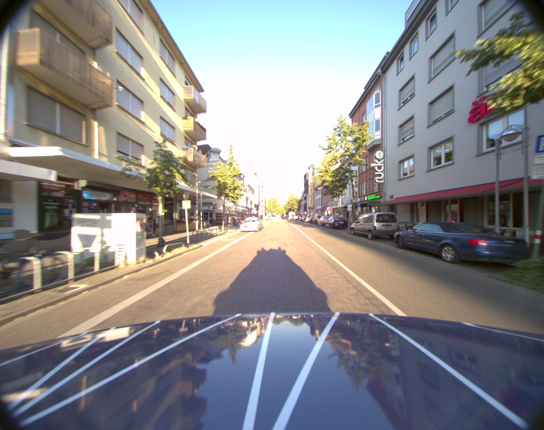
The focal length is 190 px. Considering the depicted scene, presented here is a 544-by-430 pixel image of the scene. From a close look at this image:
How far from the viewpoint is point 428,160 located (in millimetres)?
13253

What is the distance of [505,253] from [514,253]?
160 millimetres

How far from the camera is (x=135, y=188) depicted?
12.6 meters

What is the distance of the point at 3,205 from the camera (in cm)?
664

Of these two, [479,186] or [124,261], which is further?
[479,186]

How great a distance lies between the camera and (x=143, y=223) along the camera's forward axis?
21.3ft

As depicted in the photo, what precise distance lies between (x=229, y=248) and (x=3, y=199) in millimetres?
8142

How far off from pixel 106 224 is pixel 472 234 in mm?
11849

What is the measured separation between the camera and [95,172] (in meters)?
8.85

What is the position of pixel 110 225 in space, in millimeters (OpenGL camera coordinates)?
(-5091, -263, -5983)

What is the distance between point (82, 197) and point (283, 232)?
13830 millimetres

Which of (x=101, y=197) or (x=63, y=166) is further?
(x=101, y=197)

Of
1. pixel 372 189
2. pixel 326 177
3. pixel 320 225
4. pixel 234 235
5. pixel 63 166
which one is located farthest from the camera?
pixel 320 225

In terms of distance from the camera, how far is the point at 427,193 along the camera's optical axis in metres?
13.4

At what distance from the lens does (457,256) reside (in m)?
6.01

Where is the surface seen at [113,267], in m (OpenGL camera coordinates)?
(-4.65, -1.45, -5.55)

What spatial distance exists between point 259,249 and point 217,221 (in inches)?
798

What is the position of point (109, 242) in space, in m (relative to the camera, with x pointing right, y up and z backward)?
(-5.15, -0.79, -6.00)

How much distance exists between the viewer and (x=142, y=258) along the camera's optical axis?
21.0 ft

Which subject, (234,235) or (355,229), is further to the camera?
(234,235)

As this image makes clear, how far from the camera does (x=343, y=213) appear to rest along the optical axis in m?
31.9

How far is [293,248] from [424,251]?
17.3ft

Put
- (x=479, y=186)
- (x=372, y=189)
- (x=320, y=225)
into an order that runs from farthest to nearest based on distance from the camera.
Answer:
(x=320, y=225) > (x=372, y=189) > (x=479, y=186)
